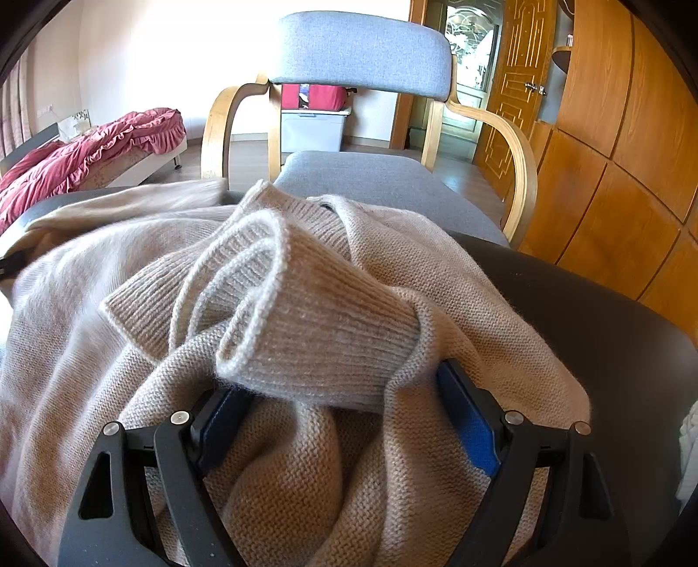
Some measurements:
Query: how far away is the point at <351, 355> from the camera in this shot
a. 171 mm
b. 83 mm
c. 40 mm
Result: b. 83 mm
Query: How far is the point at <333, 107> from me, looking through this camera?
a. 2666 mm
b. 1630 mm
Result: b. 1630 mm
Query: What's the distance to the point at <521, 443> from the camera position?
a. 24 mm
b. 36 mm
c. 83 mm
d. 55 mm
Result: d. 55 mm
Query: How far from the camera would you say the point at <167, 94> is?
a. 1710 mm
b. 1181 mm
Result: a. 1710 mm
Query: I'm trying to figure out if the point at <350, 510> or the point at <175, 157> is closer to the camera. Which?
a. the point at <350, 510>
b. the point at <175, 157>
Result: a. the point at <350, 510>
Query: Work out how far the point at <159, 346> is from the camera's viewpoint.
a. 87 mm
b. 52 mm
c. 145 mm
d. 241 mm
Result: a. 87 mm
